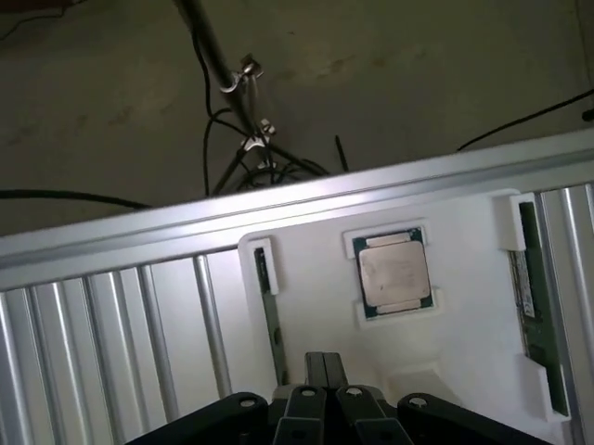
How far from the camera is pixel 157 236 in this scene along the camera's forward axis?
255 millimetres

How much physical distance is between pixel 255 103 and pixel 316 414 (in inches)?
44.14

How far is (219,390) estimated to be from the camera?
0.255m

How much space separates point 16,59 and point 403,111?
121.2 centimetres

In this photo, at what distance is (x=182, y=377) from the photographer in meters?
0.254

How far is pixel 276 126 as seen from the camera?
3.671 feet

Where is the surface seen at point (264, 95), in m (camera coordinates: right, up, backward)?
(-0.097, 0.404, -1.125)

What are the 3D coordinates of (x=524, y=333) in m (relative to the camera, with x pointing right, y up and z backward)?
(0.155, -0.072, -0.245)

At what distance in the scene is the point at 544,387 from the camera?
8.91 inches

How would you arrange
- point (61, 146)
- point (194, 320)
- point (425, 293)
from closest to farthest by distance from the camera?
1. point (425, 293)
2. point (194, 320)
3. point (61, 146)

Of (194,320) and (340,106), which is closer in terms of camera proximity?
(194,320)

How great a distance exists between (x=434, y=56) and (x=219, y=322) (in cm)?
116.8

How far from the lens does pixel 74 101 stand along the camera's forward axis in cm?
112.5

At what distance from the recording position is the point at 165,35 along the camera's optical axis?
3.710 ft

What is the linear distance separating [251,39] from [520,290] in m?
1.124

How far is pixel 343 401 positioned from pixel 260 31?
48.21 inches

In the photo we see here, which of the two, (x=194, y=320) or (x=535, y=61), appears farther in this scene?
(x=535, y=61)

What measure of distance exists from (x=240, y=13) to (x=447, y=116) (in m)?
0.717

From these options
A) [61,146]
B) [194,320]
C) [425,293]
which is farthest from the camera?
[61,146]

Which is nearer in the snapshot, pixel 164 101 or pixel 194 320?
pixel 194 320

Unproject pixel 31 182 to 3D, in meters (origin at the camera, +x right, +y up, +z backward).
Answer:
(-0.815, 0.138, -1.110)

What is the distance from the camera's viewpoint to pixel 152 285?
10.01 inches

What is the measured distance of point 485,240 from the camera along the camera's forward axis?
0.248m
